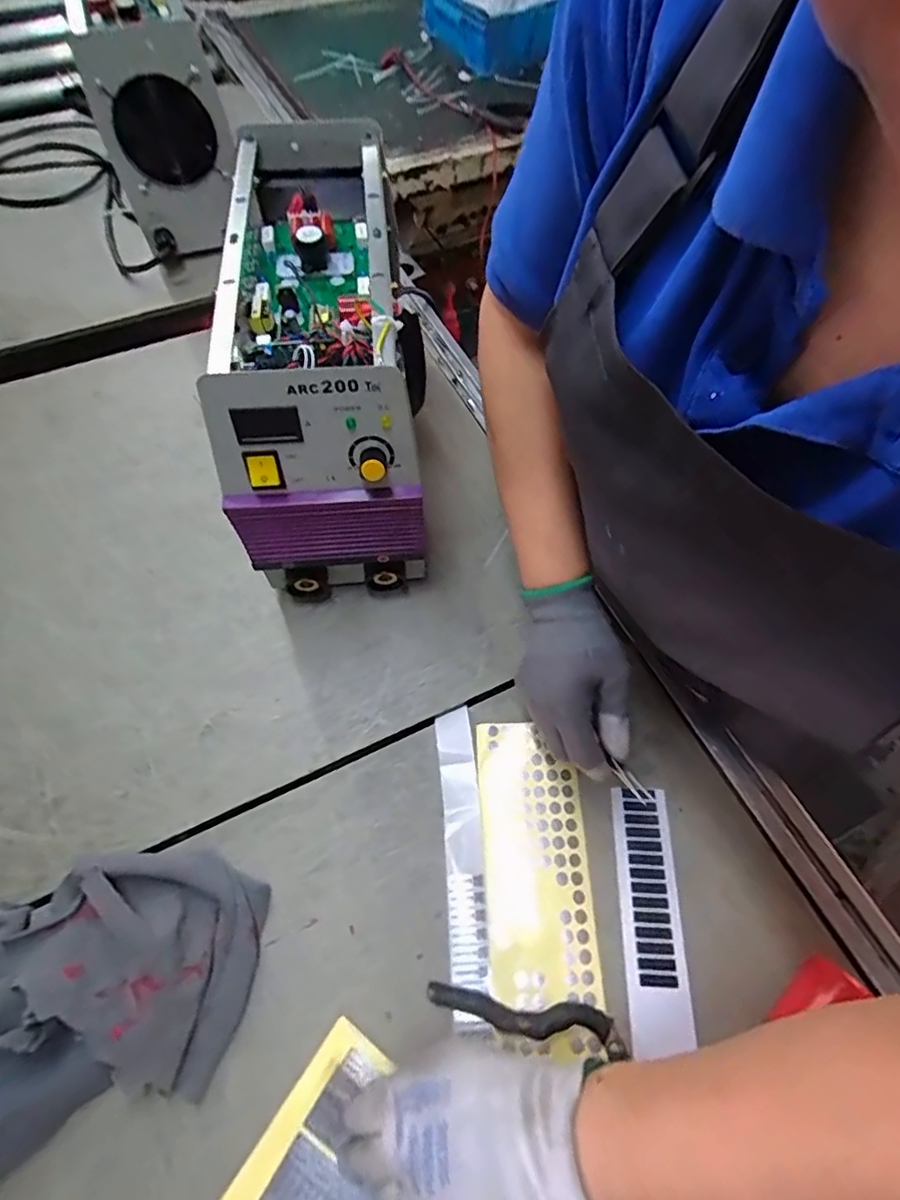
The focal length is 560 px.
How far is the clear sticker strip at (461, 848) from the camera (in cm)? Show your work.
Edges: (455, 711), (471, 988)
Physical size ~ 22.1 cm
Size in the image = sqrt((471 - 455)**2 + (988 - 711)**2) = 277 px
Depth = focal length * physical size / size in the image = 560 * 22.1 / 277 = 44.7 cm
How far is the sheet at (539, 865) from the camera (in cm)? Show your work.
Edges: (526, 722), (541, 1009)
Physical size ~ 22.6 cm
Size in the image = sqrt((541 - 526)**2 + (1009 - 722)**2) = 287 px
Depth = focal length * physical size / size in the image = 560 * 22.6 / 287 = 44.1 cm
